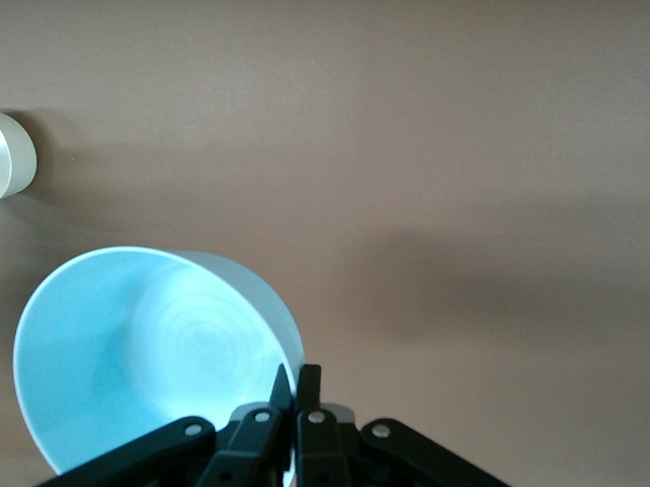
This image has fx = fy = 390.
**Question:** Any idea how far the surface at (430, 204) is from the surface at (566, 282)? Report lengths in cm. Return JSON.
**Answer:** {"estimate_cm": 16.3}

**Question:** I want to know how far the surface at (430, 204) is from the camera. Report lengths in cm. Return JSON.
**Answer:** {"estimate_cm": 41.3}

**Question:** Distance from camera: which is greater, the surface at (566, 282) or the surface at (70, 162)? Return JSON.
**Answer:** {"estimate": "surface at (70, 162)"}

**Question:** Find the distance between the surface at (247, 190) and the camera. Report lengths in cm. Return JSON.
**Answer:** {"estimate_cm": 44.5}

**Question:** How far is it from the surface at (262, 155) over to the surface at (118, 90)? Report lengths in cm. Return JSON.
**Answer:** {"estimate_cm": 18.6}

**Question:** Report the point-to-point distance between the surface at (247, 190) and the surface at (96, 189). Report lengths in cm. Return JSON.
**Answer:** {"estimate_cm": 19.8}

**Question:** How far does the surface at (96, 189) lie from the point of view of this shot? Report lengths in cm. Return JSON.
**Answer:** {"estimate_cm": 48.3}

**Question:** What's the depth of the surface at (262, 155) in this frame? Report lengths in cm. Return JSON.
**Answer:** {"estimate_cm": 43.2}

